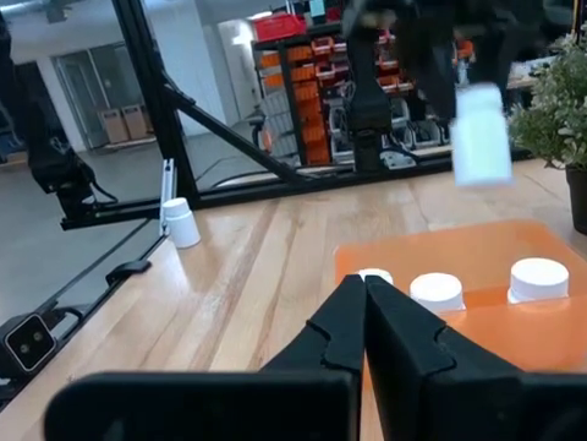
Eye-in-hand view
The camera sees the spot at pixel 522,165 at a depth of 26 inches.
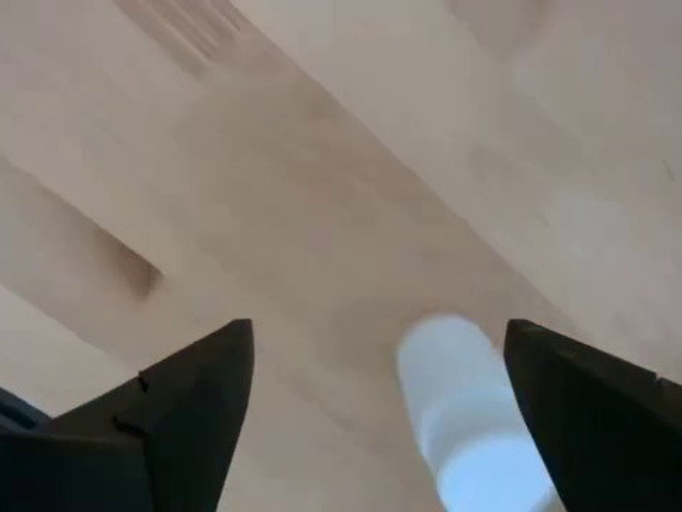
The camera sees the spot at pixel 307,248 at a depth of 7 inches.
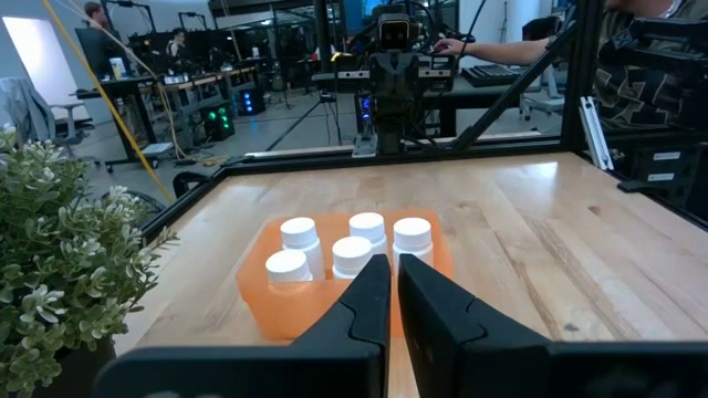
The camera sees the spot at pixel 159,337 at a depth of 14 inches.
